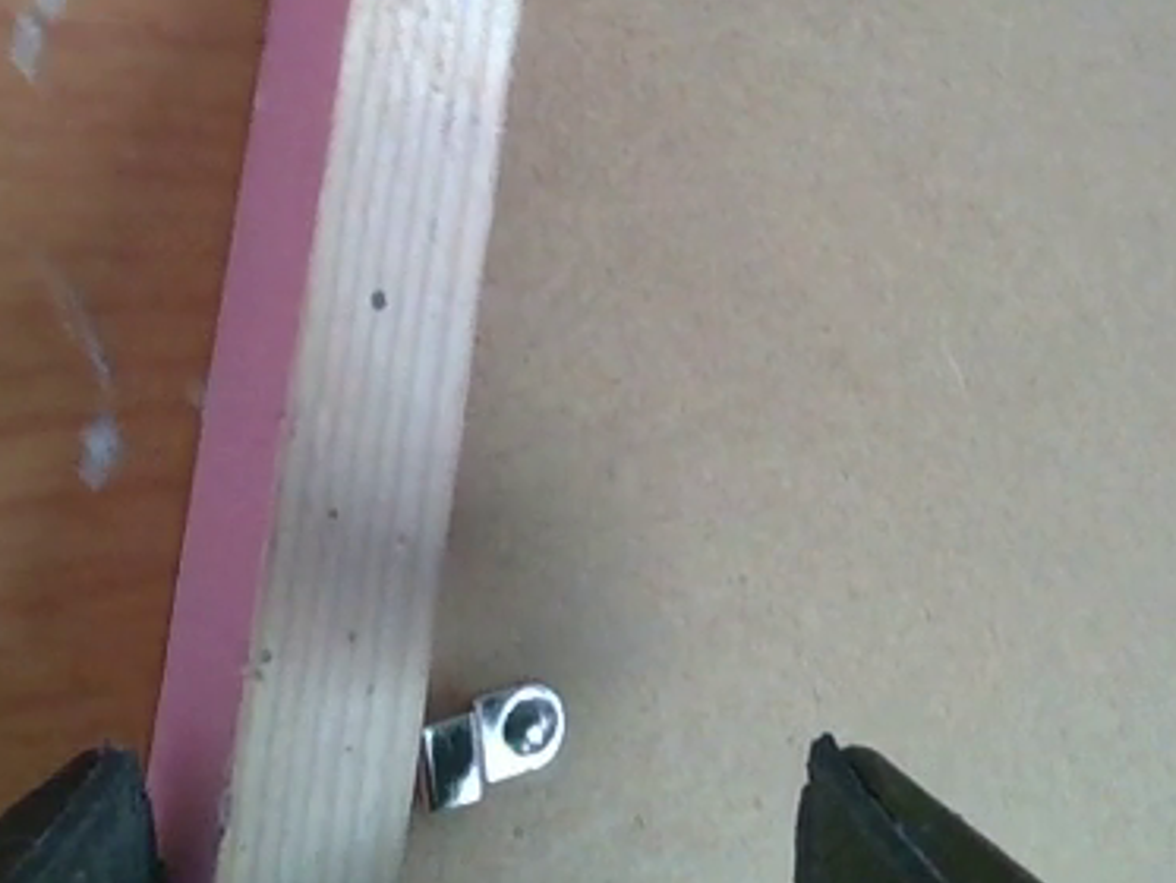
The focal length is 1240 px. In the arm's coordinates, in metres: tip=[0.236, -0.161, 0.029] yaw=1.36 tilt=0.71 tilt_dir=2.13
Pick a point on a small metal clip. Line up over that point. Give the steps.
Small metal clip: pixel (509, 736)
Going straight down, the gripper lands at: (445, 811)
Offset right in the picture: about 0.015 m
Offset up in the picture: about 0.001 m
Picture right, in the arm's axes = (cos(yaw), sin(yaw)) = (cos(1.36), sin(1.36)) = (0.209, 0.978)
Picture up, in the arm's axes = (-sin(yaw), cos(yaw)) = (-0.978, 0.209)
Move = offset right * picture right + offset up * picture up = 0.015 * (0.209, 0.978) + 0.001 * (-0.978, 0.209) = (0.002, 0.015) m
Target = tip + move = (0.236, -0.161) + (0.002, 0.015) = (0.238, -0.146) m
Distance to move = sqrt(0.002^2 + 0.015^2) = 0.015 m
Lined up before the move (within 0.02 m)? 0.015 < 0.02, so yes
